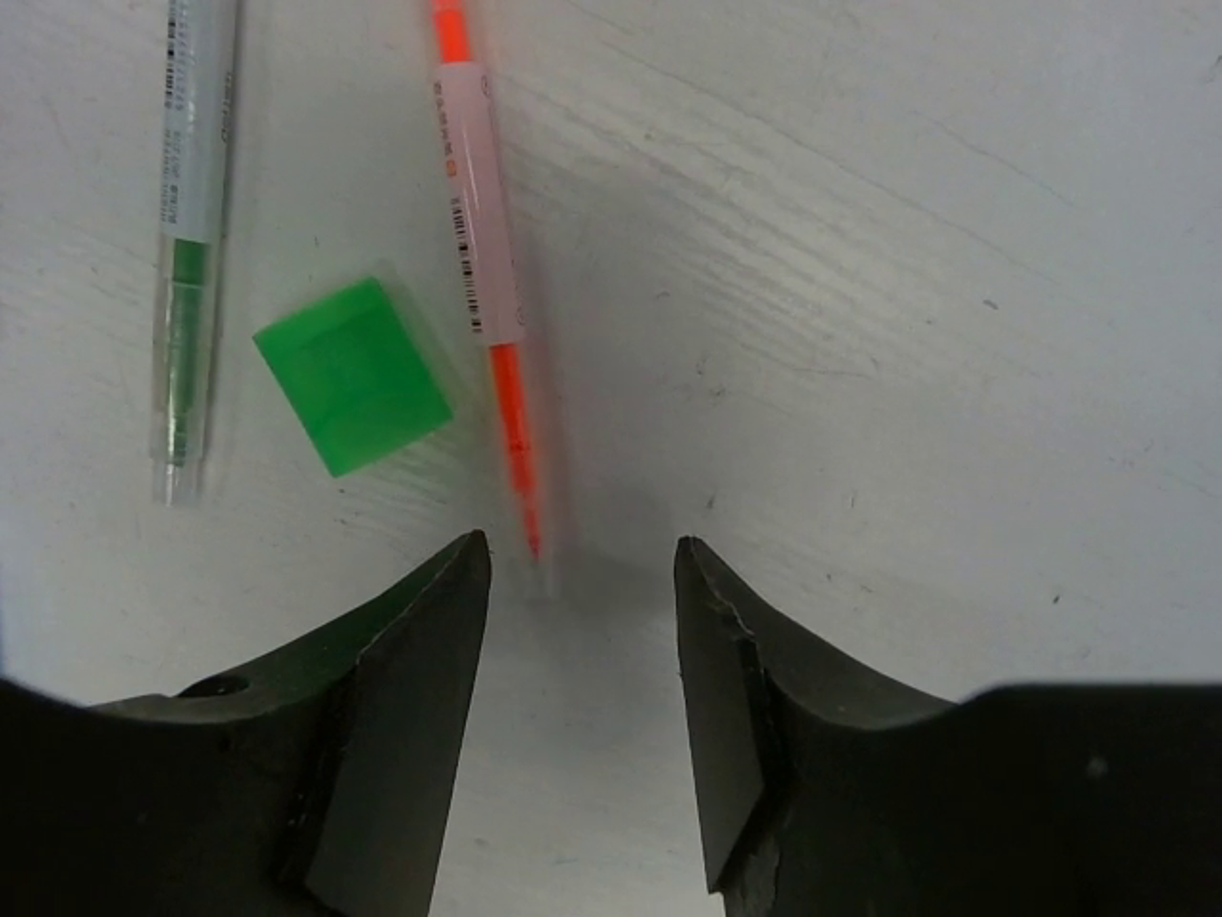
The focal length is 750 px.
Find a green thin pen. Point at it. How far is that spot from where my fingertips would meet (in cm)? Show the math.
Where the fingertips would meet: pixel (579, 553), depth ≈ 14.9 cm
Green thin pen: pixel (201, 39), depth ≈ 12.8 cm
Ahead = object depth − fingertip depth = 12.8 − 14.9 = -2.1 cm
Right of the fingertips ≈ -6.5 cm
Down from the fingertips ≈ -9.1 cm
Straight-line distance = √(ahead² + right² + down²) = √((-2.1)² + (-6.5)² + (-9.1)²) = 11.4 cm
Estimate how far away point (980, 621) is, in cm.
16.7
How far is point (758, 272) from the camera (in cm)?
14.4
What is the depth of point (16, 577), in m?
0.160
